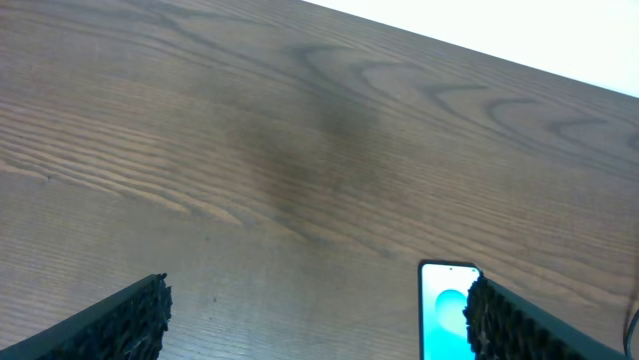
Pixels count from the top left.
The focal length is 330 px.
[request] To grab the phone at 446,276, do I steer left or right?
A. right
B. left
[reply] A. right
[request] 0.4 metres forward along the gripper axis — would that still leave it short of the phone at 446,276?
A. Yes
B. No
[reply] B. No
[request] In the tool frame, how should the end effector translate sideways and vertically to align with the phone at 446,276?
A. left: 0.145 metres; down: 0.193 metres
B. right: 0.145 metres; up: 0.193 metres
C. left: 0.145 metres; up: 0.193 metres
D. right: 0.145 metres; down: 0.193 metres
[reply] D. right: 0.145 metres; down: 0.193 metres
